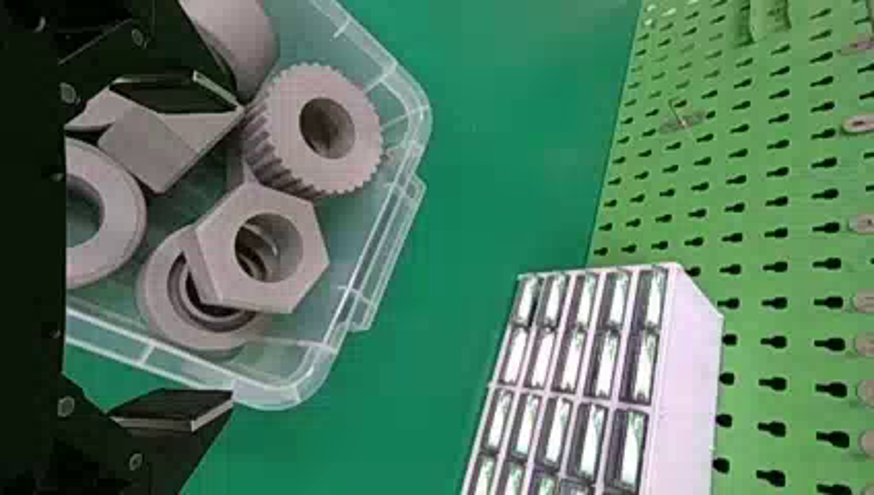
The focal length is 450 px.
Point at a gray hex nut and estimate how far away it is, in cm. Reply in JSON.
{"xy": [256, 207], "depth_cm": 31.2}
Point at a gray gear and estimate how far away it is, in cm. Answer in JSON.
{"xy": [322, 139], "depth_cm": 39.8}
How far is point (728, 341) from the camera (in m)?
0.564
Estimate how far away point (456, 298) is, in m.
0.574
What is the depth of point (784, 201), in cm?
59.9
